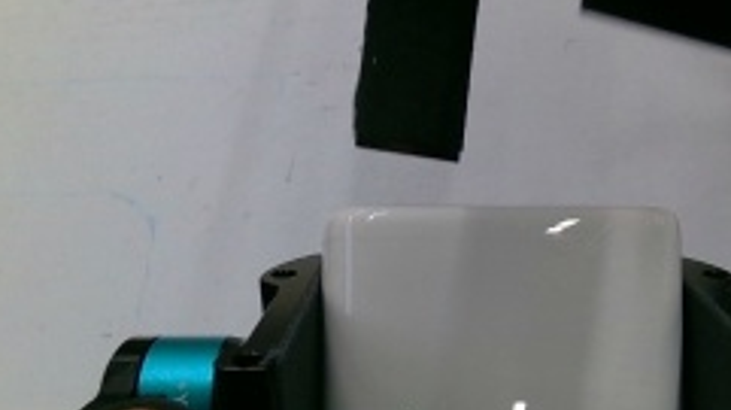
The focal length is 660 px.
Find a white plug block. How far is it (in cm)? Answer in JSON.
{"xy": [508, 320], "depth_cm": 8.5}
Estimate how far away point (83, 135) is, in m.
0.350
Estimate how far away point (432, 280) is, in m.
0.085
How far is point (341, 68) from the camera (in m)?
0.348
